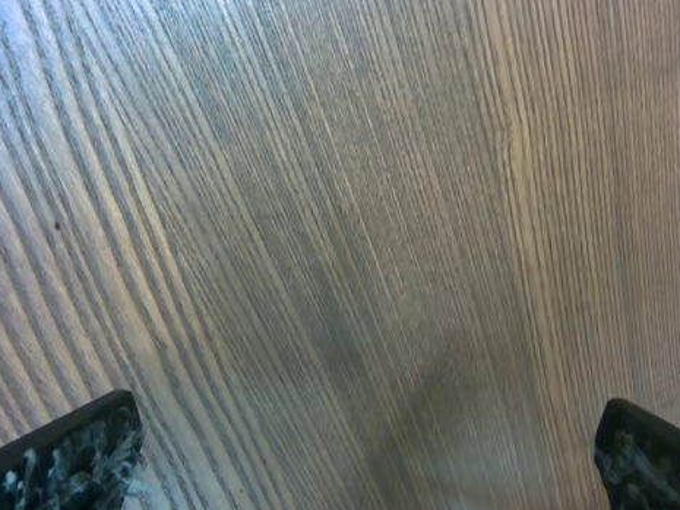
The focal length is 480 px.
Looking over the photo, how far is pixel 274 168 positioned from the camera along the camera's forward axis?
0.531 feet

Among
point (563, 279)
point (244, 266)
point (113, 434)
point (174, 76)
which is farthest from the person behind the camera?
point (563, 279)

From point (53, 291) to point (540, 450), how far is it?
0.215 m

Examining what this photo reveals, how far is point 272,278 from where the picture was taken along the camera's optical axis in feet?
0.565

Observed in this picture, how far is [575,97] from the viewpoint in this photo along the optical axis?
175mm

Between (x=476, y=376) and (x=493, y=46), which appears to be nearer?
(x=493, y=46)

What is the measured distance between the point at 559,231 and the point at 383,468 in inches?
4.96

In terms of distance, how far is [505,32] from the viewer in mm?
163

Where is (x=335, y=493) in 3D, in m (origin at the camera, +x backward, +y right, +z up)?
(-0.204, -0.002, -0.103)

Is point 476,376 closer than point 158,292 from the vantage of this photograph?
No

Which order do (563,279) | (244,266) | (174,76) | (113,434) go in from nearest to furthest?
(113,434) < (174,76) < (244,266) < (563,279)

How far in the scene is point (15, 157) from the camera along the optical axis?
0.147 meters

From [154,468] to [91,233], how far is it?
9.3cm

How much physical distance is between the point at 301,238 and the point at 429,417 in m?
0.097

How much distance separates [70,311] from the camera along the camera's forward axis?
16.3 centimetres

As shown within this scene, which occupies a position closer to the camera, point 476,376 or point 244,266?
point 244,266

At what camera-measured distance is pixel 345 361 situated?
7.37 inches

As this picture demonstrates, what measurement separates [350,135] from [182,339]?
0.093 metres

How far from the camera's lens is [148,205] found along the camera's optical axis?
0.518ft

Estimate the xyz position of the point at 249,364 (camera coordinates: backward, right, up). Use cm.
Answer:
(-18.0, -3.3, -4.1)

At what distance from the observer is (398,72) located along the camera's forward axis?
0.160 m

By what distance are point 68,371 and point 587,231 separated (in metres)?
0.205

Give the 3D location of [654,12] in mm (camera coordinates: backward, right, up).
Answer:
(-172, 121, 93)
